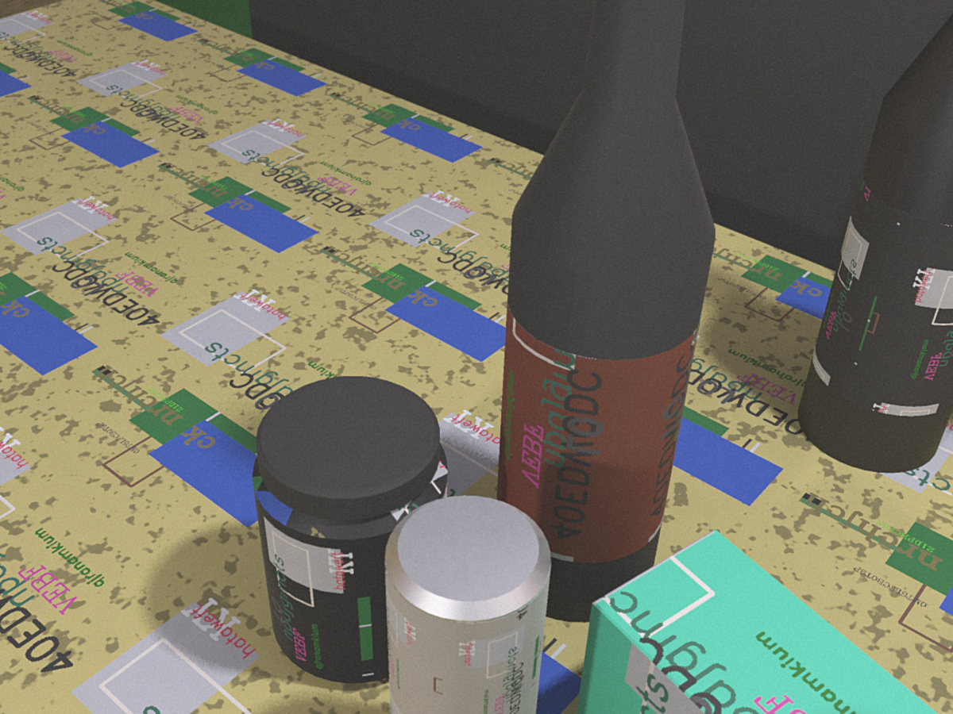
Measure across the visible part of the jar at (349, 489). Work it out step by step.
True span: about 12.8 cm
Edge pixels: (349, 376), (349, 682)
Span in the image = 682 - 376 = 306 px
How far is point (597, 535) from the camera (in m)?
0.453
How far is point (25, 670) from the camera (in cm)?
45.9
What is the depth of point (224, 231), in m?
0.747
